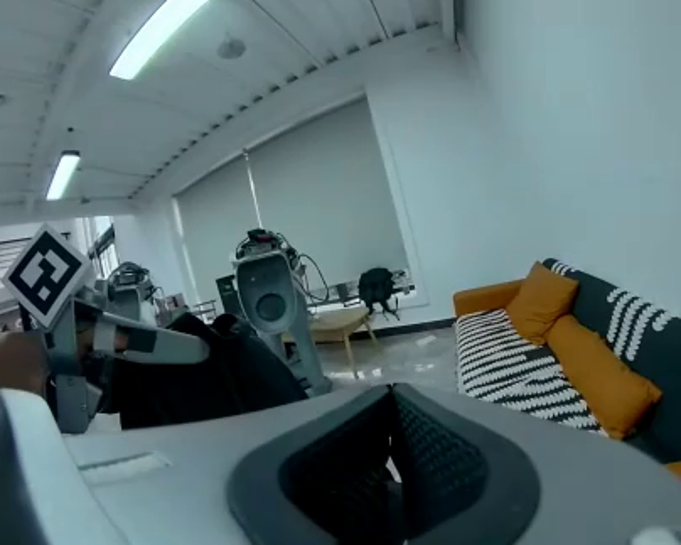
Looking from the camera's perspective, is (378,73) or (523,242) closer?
(523,242)

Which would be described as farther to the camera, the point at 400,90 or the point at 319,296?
the point at 319,296

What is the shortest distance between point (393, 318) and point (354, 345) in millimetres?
487

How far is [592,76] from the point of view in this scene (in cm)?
43.3

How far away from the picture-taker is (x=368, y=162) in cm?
242.2

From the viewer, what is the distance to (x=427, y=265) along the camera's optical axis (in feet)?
7.33

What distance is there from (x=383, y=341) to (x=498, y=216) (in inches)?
63.07

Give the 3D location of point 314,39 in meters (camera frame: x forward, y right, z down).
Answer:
(1.780, -0.322, -2.011)

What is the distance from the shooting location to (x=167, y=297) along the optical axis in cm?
392.9

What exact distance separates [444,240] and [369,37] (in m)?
2.04

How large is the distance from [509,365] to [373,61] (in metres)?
2.73

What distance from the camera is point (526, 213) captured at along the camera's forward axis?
4.783 ft

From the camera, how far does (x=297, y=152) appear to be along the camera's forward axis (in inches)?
107.42

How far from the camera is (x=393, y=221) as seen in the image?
8.044 ft

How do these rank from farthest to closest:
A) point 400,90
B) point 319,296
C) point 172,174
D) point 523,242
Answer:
1. point 172,174
2. point 319,296
3. point 400,90
4. point 523,242

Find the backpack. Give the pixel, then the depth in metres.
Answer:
(196, 370), 0.207 metres

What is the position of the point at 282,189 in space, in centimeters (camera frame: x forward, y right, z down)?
(291.1, -69.2, -94.9)

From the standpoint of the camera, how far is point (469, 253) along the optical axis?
2043 mm
